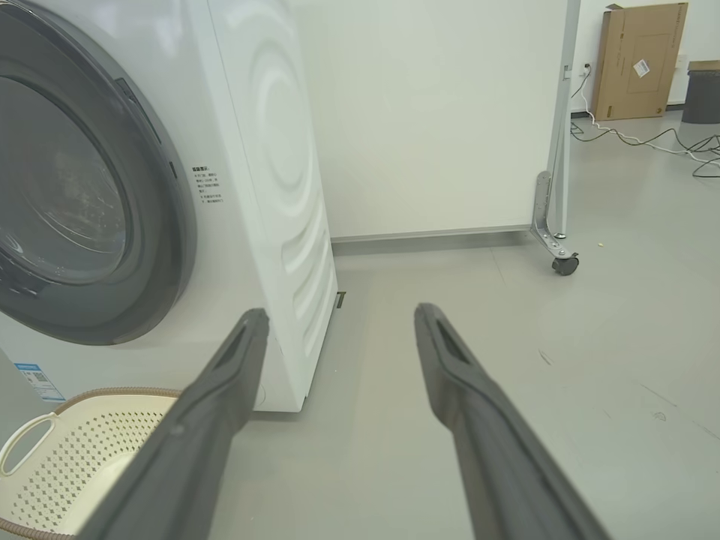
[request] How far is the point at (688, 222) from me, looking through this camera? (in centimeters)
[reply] 118.3
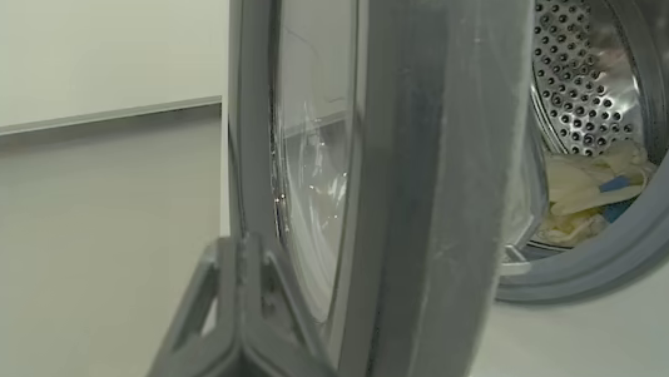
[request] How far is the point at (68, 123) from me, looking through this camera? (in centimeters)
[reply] 138.8
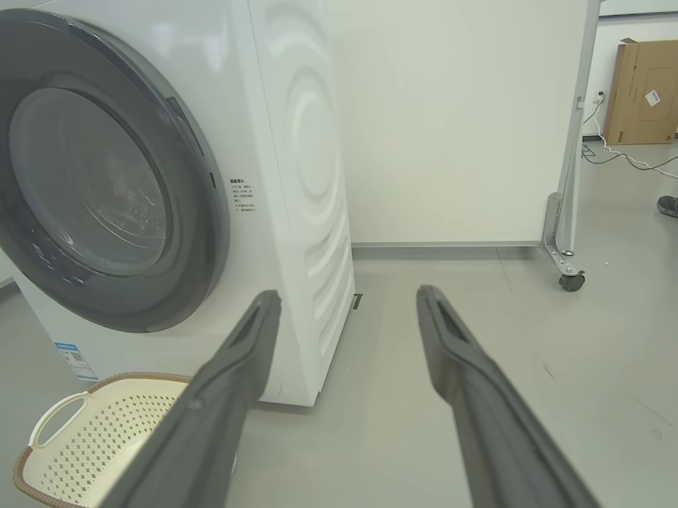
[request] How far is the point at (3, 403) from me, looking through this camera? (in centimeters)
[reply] 80.4
